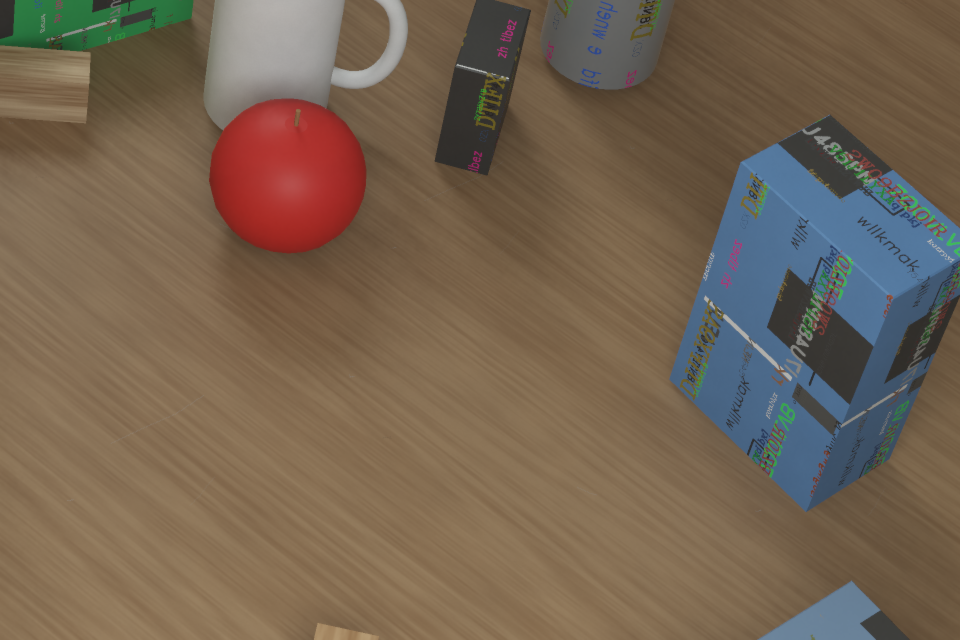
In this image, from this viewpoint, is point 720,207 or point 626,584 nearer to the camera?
point 626,584

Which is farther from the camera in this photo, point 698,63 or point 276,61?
point 698,63

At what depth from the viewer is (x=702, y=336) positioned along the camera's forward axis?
1.439 m

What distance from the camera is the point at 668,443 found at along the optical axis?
1449 millimetres

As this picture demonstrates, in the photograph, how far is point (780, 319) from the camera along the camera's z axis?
1.383m

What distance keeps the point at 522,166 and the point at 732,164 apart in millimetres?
123

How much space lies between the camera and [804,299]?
1362 mm

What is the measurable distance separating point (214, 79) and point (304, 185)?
0.403ft

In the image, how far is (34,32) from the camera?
1537mm

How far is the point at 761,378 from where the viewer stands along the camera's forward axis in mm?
1415

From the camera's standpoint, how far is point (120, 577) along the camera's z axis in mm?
1338

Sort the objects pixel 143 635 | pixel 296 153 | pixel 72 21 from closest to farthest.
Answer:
pixel 143 635, pixel 296 153, pixel 72 21

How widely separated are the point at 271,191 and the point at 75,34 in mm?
190

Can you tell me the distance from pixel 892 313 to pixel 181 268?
0.383 metres

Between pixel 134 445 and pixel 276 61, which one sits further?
pixel 276 61

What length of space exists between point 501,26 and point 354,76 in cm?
8.7

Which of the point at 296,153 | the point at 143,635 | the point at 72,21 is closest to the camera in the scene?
the point at 143,635

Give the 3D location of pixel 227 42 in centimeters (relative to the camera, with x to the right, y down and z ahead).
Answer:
(-13.5, -14.8, 150.2)

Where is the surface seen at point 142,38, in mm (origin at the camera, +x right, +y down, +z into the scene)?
(-190, -159, 1584)

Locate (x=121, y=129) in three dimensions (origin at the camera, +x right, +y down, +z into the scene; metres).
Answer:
(-0.196, -0.104, 1.534)

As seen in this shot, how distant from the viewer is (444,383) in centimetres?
145.1

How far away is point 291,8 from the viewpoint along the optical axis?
1469mm

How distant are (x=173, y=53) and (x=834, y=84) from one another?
0.388 m
